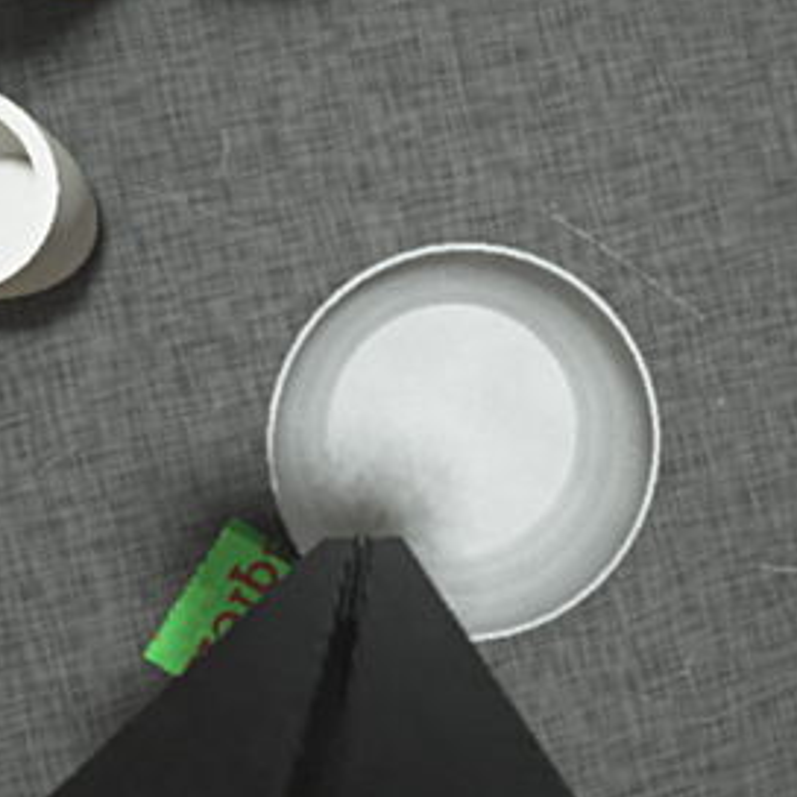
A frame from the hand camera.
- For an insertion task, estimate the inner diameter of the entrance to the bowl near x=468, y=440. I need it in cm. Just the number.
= 9.2
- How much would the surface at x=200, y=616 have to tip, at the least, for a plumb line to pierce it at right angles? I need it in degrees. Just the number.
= 0
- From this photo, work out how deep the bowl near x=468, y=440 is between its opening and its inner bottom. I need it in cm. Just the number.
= 2.4
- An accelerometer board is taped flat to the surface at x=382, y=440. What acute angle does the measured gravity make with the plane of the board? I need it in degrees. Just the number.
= 90
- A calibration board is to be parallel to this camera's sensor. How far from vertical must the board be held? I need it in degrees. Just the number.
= 85
